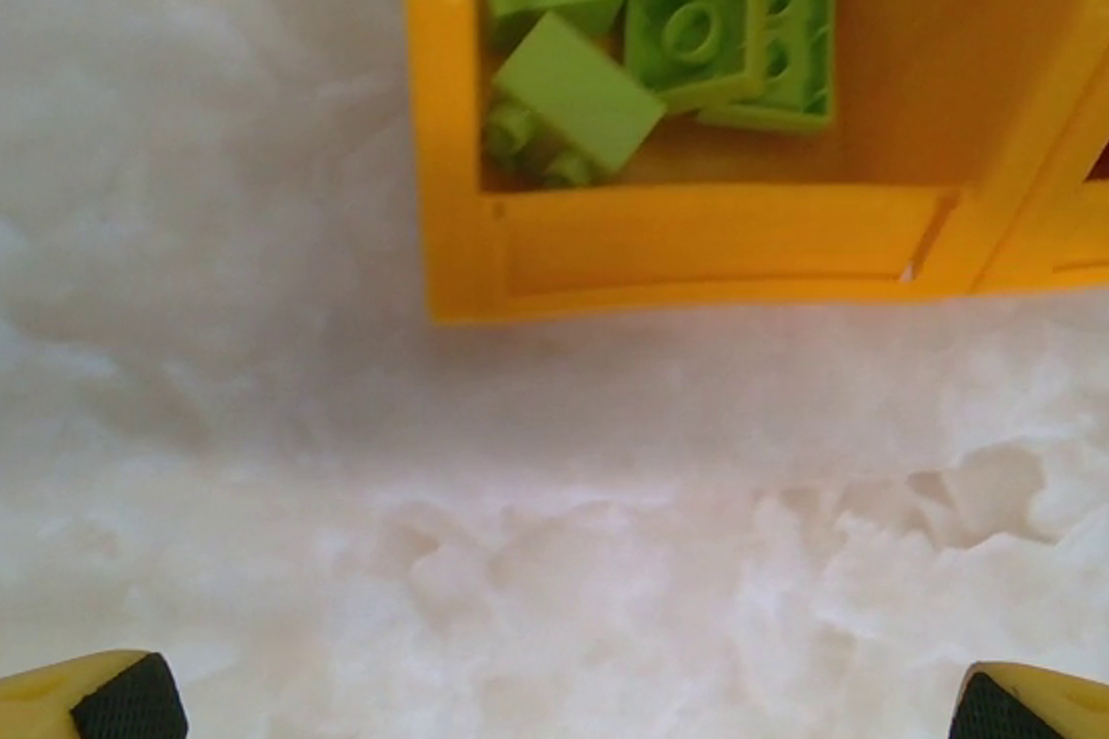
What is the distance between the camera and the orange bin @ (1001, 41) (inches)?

Maybe 5.6 in.

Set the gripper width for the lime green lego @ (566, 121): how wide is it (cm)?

3.1 cm, roughly.

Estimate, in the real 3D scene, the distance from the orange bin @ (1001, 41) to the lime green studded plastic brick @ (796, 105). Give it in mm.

Estimated: 54 mm.

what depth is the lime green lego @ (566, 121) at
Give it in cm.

I'd estimate 16.0 cm.

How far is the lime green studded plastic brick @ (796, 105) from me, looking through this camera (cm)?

Depth: 19.2 cm.

